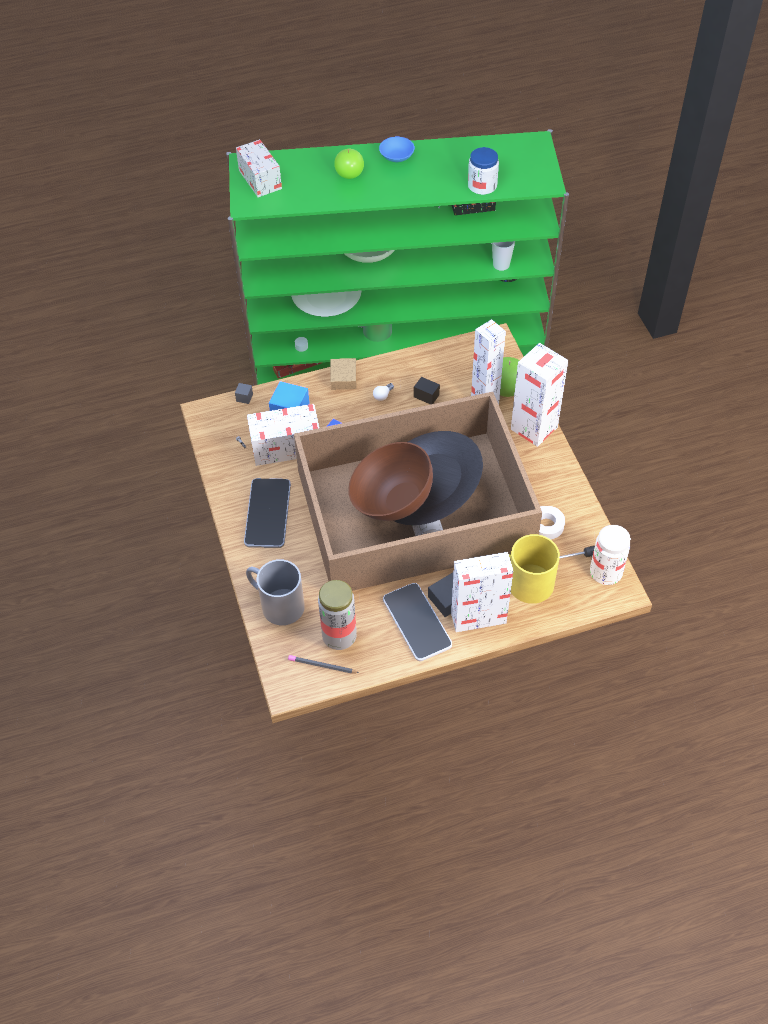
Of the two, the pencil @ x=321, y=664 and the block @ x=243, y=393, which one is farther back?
The block
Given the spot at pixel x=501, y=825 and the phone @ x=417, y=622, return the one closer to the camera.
The phone @ x=417, y=622
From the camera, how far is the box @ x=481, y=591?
2.13 meters
